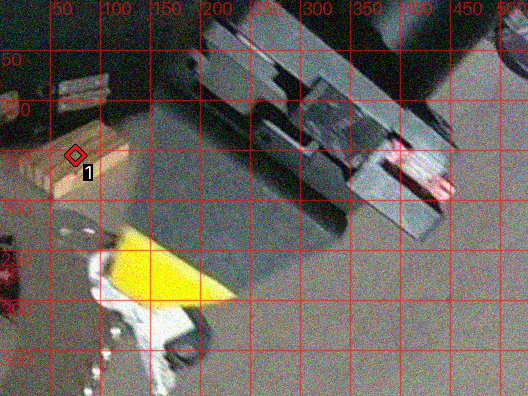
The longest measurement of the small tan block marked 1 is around 2.4 inches.
